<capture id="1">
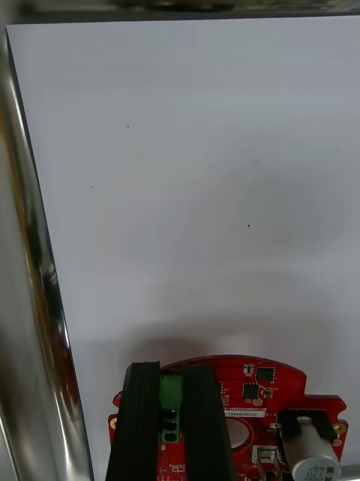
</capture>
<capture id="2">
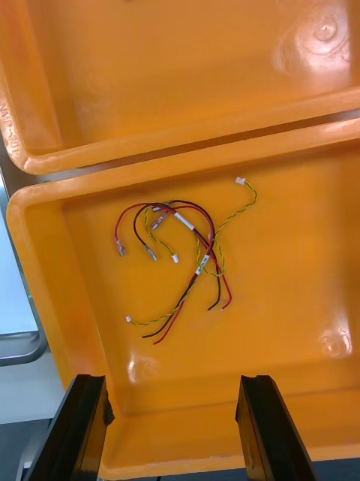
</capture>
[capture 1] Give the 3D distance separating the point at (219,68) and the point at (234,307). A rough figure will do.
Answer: around 9 cm
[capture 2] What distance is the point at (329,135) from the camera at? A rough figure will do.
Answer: around 21 cm
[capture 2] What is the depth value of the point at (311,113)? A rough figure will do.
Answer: around 21 cm
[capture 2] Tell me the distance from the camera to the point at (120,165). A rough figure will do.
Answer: around 24 cm
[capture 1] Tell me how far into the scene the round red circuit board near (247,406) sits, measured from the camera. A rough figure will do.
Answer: around 12 cm
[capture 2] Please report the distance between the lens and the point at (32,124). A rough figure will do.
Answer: around 24 cm
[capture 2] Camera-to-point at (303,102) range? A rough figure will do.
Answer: around 21 cm
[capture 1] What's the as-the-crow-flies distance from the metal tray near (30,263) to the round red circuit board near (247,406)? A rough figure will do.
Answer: around 10 cm
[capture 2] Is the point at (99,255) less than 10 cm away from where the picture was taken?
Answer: no
